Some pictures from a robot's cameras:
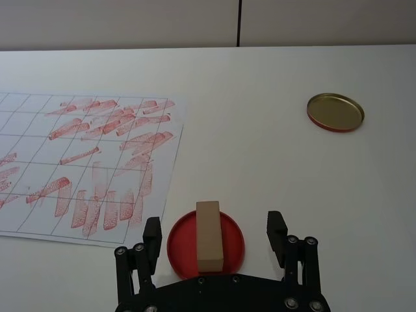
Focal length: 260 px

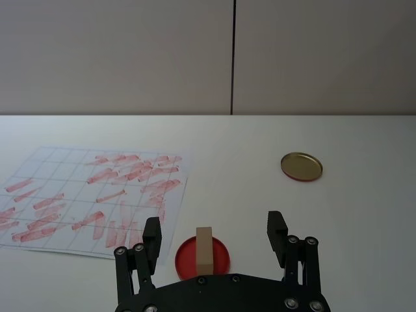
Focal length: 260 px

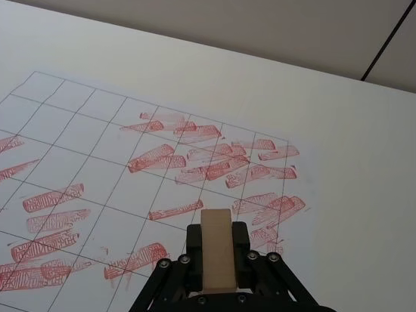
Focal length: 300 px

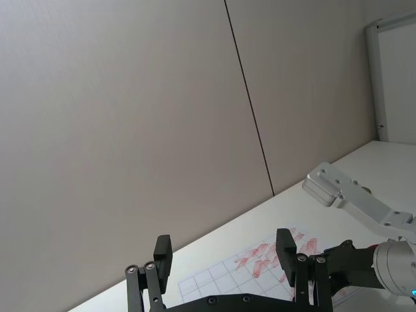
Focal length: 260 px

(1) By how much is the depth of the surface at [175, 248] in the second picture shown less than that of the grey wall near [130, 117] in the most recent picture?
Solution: 0.199 meters.
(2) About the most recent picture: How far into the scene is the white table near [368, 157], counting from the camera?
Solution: About 0.676 meters.
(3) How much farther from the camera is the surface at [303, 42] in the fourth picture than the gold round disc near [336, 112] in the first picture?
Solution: 0.356 meters.
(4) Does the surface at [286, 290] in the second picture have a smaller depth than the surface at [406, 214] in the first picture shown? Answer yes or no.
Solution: Yes.
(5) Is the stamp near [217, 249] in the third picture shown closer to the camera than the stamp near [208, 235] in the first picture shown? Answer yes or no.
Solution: Yes.
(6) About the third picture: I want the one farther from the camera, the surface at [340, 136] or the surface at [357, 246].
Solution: The surface at [340, 136].
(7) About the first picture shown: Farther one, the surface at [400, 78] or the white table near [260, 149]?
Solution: The surface at [400, 78].
